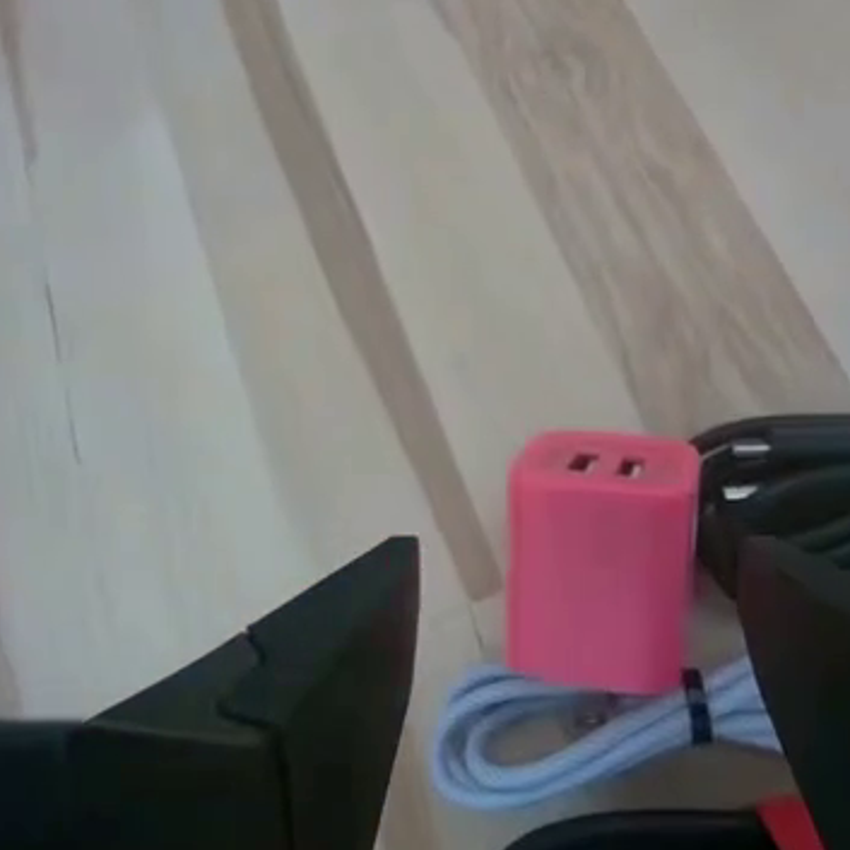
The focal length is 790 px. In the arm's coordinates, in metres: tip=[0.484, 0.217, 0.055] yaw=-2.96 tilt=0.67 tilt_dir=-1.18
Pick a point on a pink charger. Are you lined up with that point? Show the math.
Pink charger: pixel (603, 559)
Going straight down, the gripper lands at: (594, 583)
Error right in the picture: about 0.002 m
Error up in the picture: about 0.004 m
Picture right, in the arm's axes = (cos(yaw), sin(yaw)) = (cos(-2.96), sin(-2.96)) = (-0.984, -0.181)
Picture up, in the arm's axes = (-sin(yaw), cos(yaw)) = (0.181, -0.984)
Move = error right * picture right + error up * picture up = 0.002 * (-0.984, -0.181) + 0.004 * (0.181, -0.984) = (-0.001, -0.004) m
New position = tip + move = (0.484, 0.217) + (-0.001, -0.004) = (0.483, 0.213) m
Length of the move = sqrt((-0.001)^2 + (-0.004)^2) = 0.004 m
Lined up (within 0.02 m)? 0.004 < 0.02, so yes
